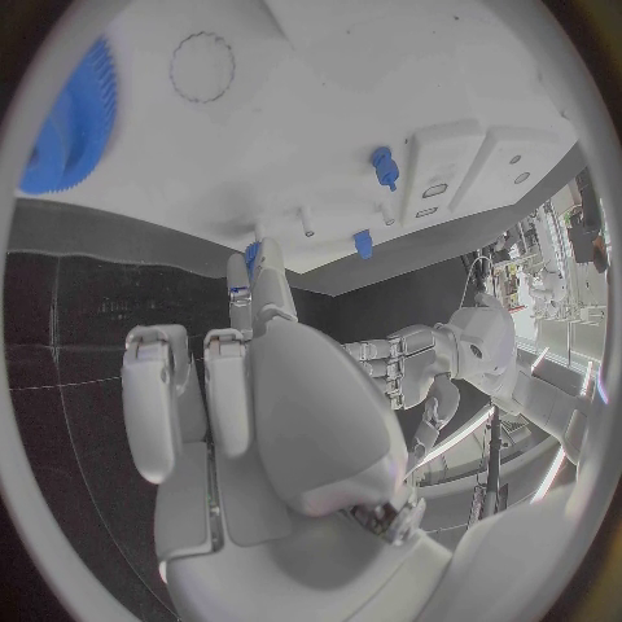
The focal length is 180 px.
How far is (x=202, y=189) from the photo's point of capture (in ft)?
0.294

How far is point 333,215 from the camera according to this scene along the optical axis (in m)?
0.161

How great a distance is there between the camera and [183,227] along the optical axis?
11.4 cm

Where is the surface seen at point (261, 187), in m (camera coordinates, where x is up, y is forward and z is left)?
(0.067, 0.105, 0.028)

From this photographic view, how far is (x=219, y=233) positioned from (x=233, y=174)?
2.51 inches

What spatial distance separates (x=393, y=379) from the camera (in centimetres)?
21.7

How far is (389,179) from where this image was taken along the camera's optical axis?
3.89 inches

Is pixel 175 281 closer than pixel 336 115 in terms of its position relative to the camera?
No

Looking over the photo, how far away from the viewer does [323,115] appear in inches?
2.55

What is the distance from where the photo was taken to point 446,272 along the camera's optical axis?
27.38 inches

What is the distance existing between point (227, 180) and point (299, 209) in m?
0.067

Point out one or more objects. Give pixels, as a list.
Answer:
- blue gear-like disc (71,118)

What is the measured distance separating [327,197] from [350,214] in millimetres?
43

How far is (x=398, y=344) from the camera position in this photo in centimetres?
21.7

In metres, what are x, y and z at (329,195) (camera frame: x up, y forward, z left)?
(0.075, 0.129, -0.021)

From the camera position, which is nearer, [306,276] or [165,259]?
[165,259]

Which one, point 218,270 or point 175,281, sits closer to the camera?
point 218,270

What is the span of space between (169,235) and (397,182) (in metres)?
0.194
